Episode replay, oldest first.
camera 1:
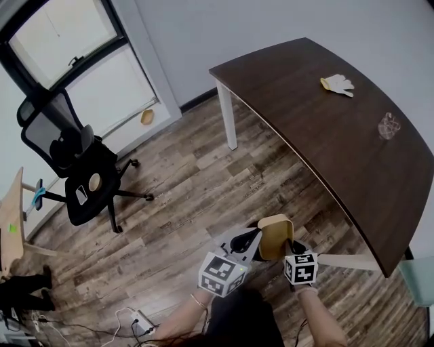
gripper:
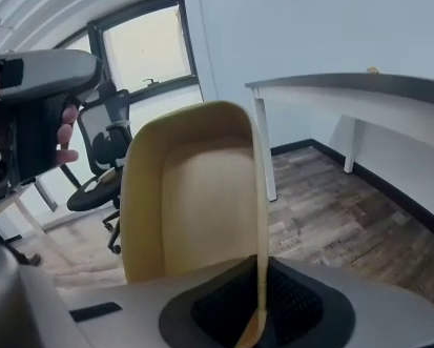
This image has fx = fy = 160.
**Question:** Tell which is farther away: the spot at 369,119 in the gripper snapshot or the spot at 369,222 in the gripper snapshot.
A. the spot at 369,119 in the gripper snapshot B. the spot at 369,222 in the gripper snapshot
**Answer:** B

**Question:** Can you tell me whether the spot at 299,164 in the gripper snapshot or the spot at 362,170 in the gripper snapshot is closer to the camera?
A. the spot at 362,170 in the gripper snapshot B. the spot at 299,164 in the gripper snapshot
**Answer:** A

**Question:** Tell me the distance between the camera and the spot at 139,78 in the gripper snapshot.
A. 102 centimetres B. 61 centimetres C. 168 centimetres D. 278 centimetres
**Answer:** C

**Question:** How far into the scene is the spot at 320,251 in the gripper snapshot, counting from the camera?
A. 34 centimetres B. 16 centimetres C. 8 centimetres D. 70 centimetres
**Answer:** D

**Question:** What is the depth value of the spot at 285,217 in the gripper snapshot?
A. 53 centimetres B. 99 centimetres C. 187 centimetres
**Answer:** B

